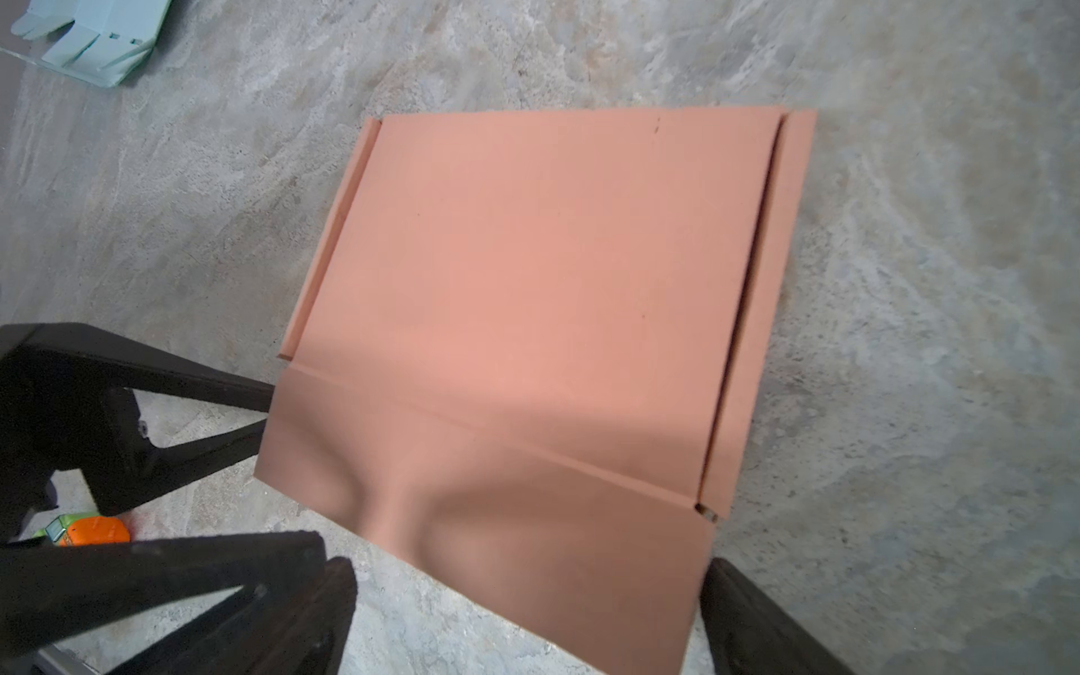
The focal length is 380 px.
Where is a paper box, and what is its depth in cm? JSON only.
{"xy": [526, 338], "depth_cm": 11.5}
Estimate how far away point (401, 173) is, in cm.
14.5
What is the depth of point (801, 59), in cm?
13.9
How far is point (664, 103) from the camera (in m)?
0.155
